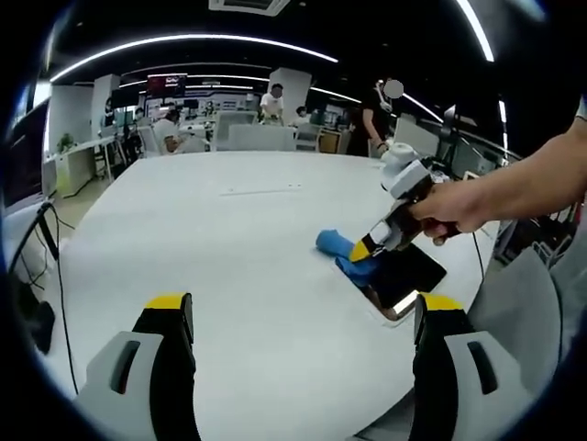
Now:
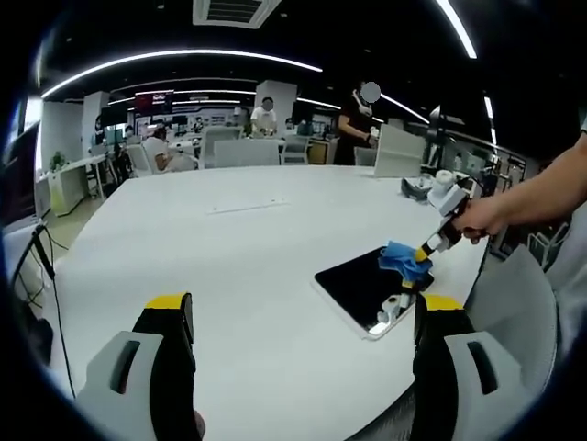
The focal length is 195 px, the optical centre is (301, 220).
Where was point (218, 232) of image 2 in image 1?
[231, 215]
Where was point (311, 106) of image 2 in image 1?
[324, 95]
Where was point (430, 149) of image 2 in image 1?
[441, 146]
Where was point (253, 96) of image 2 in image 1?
[266, 83]
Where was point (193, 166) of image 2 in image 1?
[205, 149]
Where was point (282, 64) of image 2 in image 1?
[298, 53]
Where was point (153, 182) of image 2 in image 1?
[163, 163]
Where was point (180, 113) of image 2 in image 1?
[191, 97]
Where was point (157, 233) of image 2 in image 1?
[166, 214]
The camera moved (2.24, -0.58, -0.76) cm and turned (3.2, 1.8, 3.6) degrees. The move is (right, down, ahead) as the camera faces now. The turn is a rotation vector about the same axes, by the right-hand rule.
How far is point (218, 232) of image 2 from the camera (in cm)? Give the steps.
In image 1: (231, 215)
Lens distortion: small
With the camera's turn undone = (231, 215) rotated by (-3.2, -1.8, -3.6) degrees = (224, 231)
Shift in x = 224 - 218 = 6 px, too small to triangulate
Depth by eye: about 46.7 cm
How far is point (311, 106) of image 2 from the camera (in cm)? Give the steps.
In image 1: (324, 95)
Lens distortion: too large to triangulate
Depth by eye: about 464.2 cm
